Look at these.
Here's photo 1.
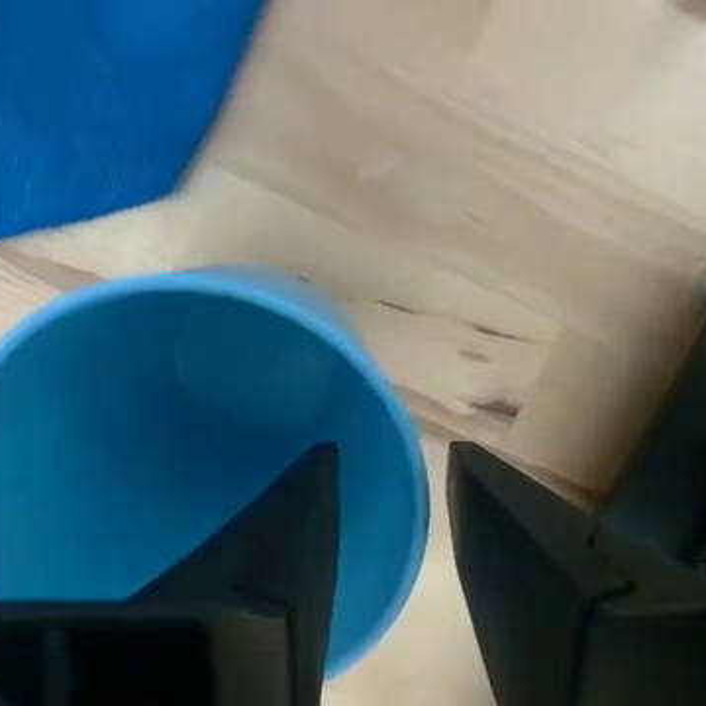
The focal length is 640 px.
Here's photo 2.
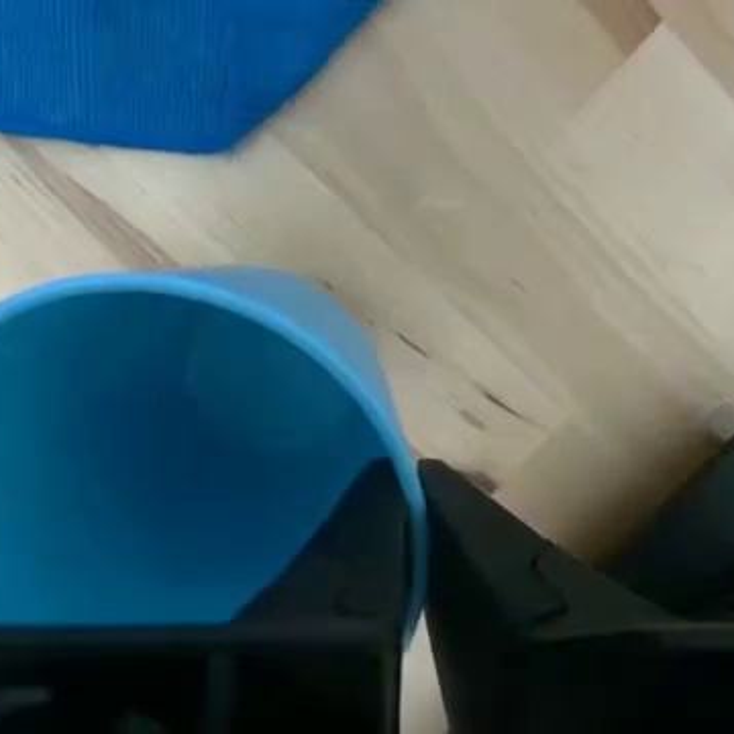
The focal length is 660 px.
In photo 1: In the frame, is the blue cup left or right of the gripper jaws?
left
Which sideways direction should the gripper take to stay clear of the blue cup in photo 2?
right
